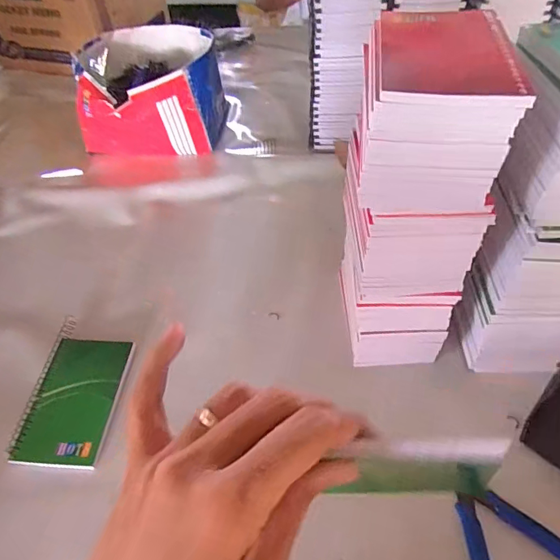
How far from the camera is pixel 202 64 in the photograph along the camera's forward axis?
2.115ft

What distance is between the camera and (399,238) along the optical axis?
32.8 centimetres

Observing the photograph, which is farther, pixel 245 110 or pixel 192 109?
pixel 245 110

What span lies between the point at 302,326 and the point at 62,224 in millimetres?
379

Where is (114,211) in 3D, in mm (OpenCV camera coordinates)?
(-233, -97, 636)

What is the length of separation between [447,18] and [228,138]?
47.1 cm

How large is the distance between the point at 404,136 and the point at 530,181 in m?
0.107

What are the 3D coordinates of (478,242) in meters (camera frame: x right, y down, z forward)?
(0.142, -0.027, 0.324)

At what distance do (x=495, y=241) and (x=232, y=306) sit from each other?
0.281 m

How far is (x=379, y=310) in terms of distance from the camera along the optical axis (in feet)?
1.285

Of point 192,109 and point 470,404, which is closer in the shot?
point 470,404

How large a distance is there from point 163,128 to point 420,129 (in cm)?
48.6

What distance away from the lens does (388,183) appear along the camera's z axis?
296 millimetres

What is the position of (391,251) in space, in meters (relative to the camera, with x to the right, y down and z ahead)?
(0.083, -0.021, 0.337)

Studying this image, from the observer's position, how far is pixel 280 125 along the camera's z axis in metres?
0.752

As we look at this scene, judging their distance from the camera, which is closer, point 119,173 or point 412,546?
point 412,546

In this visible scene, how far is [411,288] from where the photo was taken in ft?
1.207

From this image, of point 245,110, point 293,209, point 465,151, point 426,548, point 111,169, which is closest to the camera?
point 465,151

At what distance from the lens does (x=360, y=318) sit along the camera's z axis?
0.399 m

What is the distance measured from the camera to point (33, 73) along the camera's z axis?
912mm

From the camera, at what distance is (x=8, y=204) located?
64.9 cm

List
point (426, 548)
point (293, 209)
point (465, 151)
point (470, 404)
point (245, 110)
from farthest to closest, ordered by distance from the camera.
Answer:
point (245, 110) → point (293, 209) → point (470, 404) → point (426, 548) → point (465, 151)

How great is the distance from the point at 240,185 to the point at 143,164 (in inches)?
6.59
